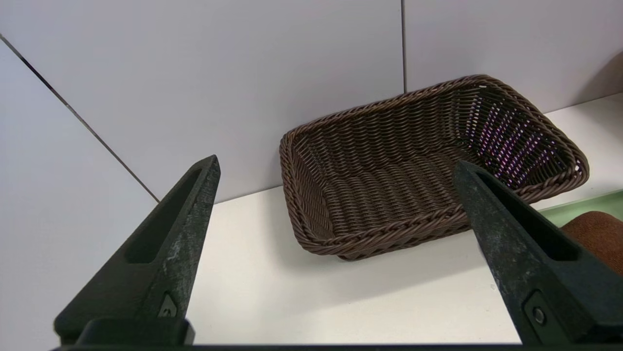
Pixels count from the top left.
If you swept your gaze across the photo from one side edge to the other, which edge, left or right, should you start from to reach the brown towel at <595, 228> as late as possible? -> left
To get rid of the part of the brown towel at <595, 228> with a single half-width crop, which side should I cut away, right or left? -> right
